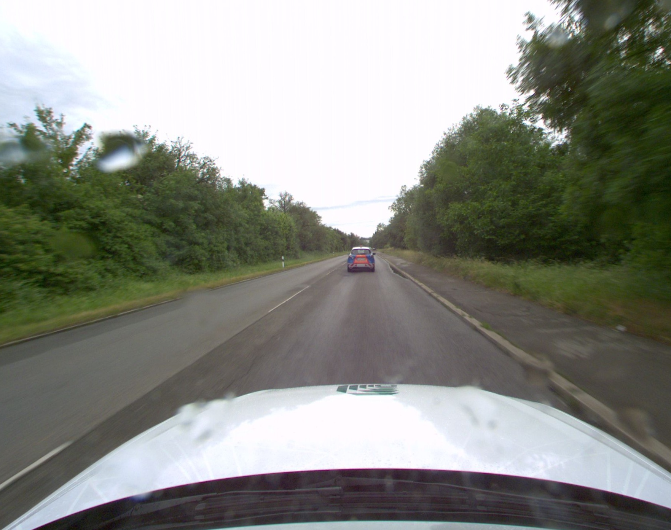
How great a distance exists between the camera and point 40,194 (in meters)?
15.5

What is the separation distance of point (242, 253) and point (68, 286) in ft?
64.4

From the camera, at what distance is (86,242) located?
55.7 ft

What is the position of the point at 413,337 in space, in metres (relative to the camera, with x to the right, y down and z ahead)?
(1.31, 1.17, 6.10)

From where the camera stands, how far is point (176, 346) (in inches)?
236

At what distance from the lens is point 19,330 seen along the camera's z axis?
824 centimetres

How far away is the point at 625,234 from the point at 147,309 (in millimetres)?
12127

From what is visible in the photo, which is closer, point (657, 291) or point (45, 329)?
point (657, 291)

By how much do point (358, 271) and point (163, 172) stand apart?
15025 millimetres

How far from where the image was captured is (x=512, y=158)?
16.3 metres

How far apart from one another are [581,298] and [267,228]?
38.0 metres

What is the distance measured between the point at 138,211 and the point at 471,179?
19.6 m

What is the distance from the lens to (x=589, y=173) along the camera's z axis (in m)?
5.70

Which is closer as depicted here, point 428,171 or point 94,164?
point 94,164

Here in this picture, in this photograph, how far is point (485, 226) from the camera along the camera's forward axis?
15372 millimetres

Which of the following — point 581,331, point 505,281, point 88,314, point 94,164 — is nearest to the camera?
point 581,331

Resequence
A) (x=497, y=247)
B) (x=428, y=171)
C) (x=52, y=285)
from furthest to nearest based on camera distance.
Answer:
1. (x=428, y=171)
2. (x=497, y=247)
3. (x=52, y=285)

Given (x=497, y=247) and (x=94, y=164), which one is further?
(x=94, y=164)

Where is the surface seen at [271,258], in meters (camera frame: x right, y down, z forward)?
(-6.77, -0.76, 40.54)

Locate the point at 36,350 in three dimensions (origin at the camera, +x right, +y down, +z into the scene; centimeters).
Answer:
(-507, 141, 678)

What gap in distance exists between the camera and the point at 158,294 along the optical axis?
15.3 m

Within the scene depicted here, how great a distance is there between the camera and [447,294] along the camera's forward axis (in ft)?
34.8

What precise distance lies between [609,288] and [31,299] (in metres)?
14.6
